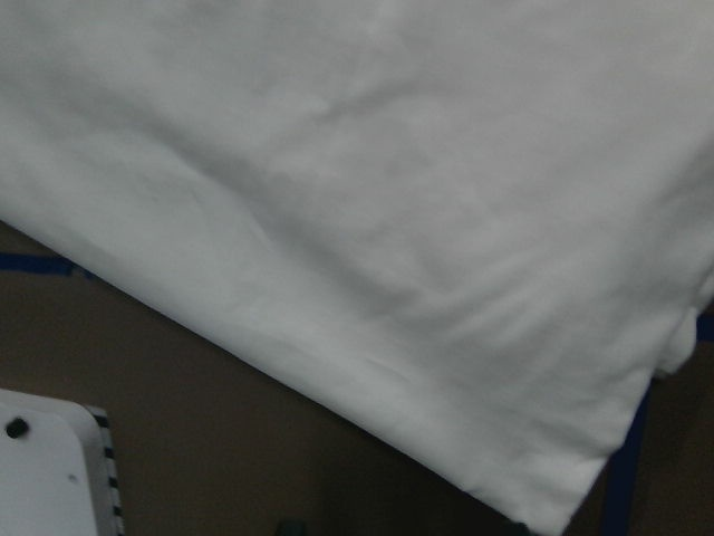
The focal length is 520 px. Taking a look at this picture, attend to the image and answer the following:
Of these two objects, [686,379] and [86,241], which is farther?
[86,241]

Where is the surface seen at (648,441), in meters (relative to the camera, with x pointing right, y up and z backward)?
(0.111, -0.067, -0.197)

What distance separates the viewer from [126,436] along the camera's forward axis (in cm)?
25.0

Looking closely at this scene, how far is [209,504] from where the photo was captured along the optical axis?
0.807 feet

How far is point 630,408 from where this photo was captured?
182 mm

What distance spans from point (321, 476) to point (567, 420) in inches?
4.20

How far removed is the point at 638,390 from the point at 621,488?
50 mm

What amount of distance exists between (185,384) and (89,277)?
0.216ft

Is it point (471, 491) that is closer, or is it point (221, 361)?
point (471, 491)

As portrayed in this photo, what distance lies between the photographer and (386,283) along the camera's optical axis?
0.196 metres

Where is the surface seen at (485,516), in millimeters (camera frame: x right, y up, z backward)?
(53, -104, -215)

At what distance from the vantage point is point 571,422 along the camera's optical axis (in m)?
0.188

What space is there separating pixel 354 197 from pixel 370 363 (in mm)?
65

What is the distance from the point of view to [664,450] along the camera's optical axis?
19.7 centimetres

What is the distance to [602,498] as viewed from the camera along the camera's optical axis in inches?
8.16

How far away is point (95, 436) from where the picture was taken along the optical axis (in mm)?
246

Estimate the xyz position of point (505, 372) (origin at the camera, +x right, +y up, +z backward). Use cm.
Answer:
(5.4, -3.9, -18.8)

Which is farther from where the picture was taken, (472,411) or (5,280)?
(5,280)

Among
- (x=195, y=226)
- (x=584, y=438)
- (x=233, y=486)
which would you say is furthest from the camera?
(x=233, y=486)

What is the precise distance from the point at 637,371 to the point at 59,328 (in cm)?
24.8

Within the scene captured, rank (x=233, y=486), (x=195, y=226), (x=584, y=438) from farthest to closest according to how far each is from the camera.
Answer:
(x=233, y=486)
(x=195, y=226)
(x=584, y=438)

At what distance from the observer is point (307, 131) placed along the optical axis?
7.51 inches

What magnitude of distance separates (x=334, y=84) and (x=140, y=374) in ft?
0.519
